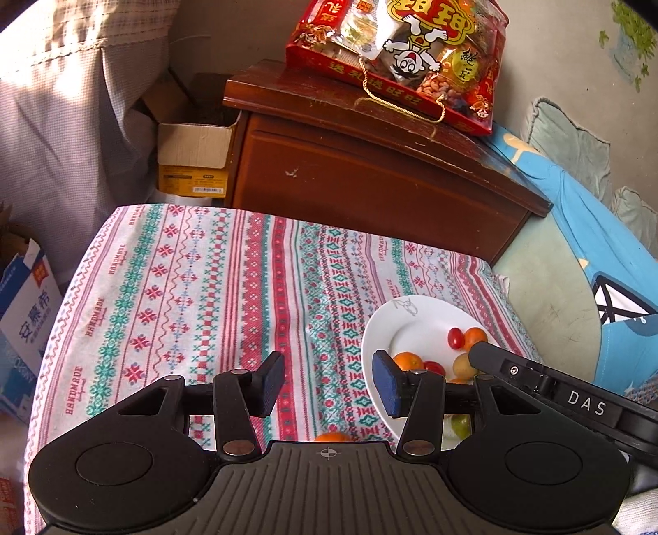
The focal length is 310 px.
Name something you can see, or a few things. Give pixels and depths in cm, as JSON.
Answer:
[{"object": "woven cloth", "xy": [205, 296], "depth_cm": 27.4}]

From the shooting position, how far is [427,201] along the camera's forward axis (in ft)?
1.28

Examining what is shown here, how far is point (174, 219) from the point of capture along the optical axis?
313 millimetres

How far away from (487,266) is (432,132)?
9.79 inches

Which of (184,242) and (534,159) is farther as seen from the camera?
(534,159)

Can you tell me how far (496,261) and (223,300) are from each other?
1.518ft

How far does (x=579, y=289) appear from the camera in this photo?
32.9 cm

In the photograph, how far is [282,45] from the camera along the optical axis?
1.745 feet

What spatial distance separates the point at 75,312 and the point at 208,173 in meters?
0.34

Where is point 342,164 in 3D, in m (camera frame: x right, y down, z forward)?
(0.015, -0.141, 0.344)

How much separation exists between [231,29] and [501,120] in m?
0.72

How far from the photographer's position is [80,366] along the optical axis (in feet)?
0.58

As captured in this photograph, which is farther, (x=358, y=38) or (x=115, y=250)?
(x=358, y=38)

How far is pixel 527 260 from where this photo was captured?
436 mm

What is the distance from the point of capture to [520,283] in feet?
1.46

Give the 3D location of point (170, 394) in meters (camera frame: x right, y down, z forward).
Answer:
(-0.050, 0.034, 0.081)

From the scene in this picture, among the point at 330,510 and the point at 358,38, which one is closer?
the point at 330,510

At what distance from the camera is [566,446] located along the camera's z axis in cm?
4.6
